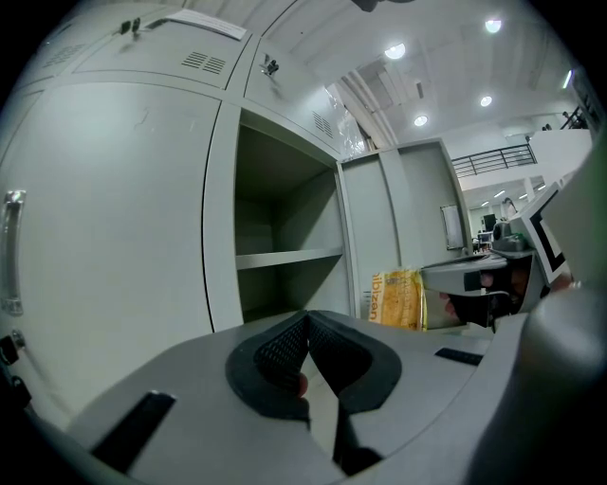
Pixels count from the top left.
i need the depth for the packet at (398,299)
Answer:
5.7 inches.
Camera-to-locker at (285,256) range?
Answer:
9.5 inches.
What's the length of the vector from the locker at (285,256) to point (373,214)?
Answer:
8.2 inches.
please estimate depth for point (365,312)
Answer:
11.7 inches.
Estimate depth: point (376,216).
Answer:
11.3 inches.
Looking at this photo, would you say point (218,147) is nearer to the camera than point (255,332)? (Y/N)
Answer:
N.
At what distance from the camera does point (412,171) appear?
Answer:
9.5 inches.
